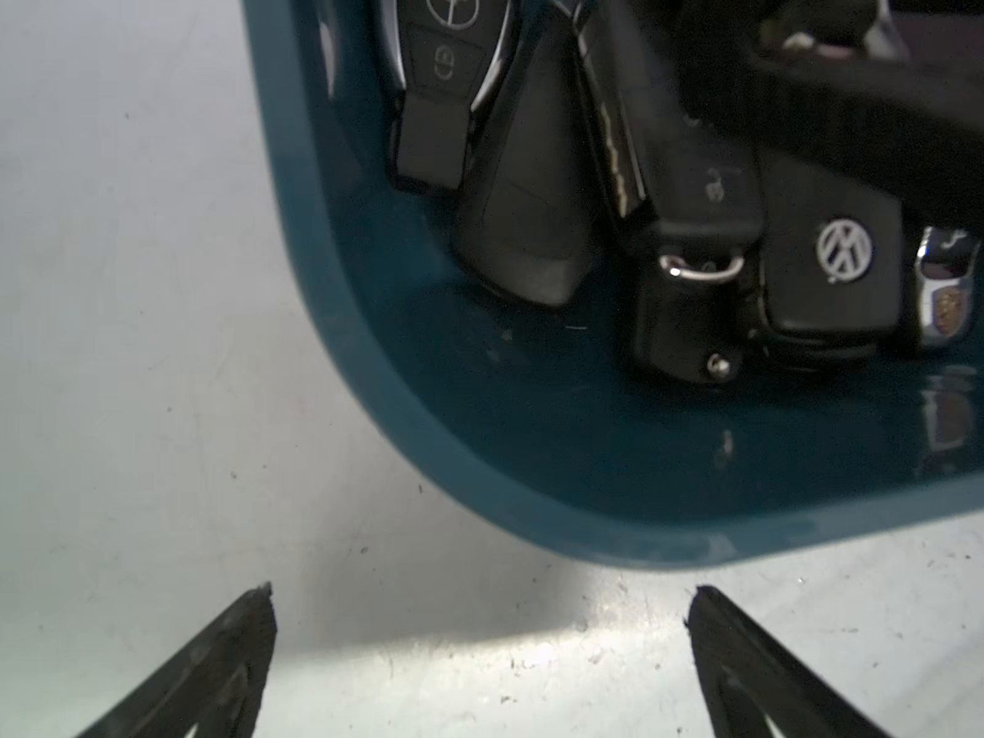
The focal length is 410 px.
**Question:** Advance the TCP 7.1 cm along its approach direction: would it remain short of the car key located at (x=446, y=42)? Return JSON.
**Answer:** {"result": false}

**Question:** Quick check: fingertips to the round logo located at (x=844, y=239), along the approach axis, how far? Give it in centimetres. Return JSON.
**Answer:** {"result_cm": 2.9}

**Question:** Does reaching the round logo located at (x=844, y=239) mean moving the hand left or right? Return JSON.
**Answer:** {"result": "right"}

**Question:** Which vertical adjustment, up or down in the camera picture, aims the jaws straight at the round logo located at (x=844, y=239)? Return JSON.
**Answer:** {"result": "up"}

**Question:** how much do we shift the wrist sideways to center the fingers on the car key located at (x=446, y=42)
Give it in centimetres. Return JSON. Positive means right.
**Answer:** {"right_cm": -0.3}

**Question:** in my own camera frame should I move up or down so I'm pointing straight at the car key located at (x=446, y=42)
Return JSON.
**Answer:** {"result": "up"}

